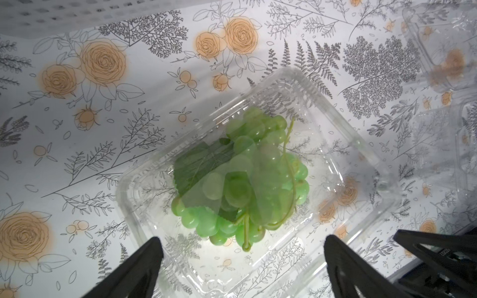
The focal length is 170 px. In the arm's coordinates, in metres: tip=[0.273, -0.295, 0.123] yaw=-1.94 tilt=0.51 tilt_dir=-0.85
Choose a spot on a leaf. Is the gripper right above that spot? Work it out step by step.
Leaf: pixel (43, 45)
Spot straight below the gripper: (218, 192)
Gap right in the picture ≈ -0.160 m
Gap up in the picture ≈ 0.139 m
Picture right, in the arm's axes = (cos(yaw), sin(yaw)) = (cos(-1.94), sin(-1.94)) = (-0.361, -0.933)
Picture up, in the arm's axes = (-sin(yaw), cos(yaw)) = (0.933, -0.361)
Move = gap right × picture right + gap up × picture up = -0.160 × (-0.361, -0.933) + 0.139 × (0.933, -0.361) = (0.187, 0.099) m
Goal = tip + move = (0.273, -0.295) + (0.187, 0.099) = (0.460, -0.196) m
Length of the move = √(0.187² + 0.099²) = 0.212 m
Lined up (within 0.02 m)? 0.212 ≥ 0.02, so no
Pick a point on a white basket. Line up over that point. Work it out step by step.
White basket: pixel (43, 15)
Spot straight below the gripper: (218, 192)
Gap right in the picture ≈ -0.157 m
Gap up in the picture ≈ 0.161 m
Picture right, in the arm's axes = (cos(yaw), sin(yaw)) = (cos(-1.94), sin(-1.94)) = (-0.361, -0.933)
Picture up, in the arm's axes = (-sin(yaw), cos(yaw)) = (0.933, -0.361)
Move = gap right × picture right + gap up × picture up = -0.157 × (-0.361, -0.933) + 0.161 × (0.933, -0.361) = (0.207, 0.088) m
Goal = tip + move = (0.273, -0.295) + (0.207, 0.088) = (0.480, -0.207) m
Length of the move = √(0.207² + 0.088²) = 0.225 m
Lined up before moving (within 0.02 m)? 0.225 ≥ 0.02, so no
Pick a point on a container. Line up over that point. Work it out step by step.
Container: pixel (353, 195)
Spot straight below the gripper: (218, 192)
Gap right in the picture ≈ 0.195 m
Gap up in the picture ≈ -0.016 m
Picture right, in the arm's axes = (cos(yaw), sin(yaw)) = (cos(-1.94), sin(-1.94)) = (-0.361, -0.933)
Picture up, in the arm's axes = (-sin(yaw), cos(yaw)) = (0.933, -0.361)
Move = gap right × picture right + gap up × picture up = 0.195 × (-0.361, -0.933) + (-0.016) × (0.933, -0.361) = (-0.085, -0.176) m
Goal = tip + move = (0.273, -0.295) + (-0.085, -0.176) = (0.188, -0.471) m
Length of the move = √((-0.085)² + (-0.176)²) = 0.195 m
Lined up before moving (within 0.02 m)? 0.195 ≥ 0.02, so no
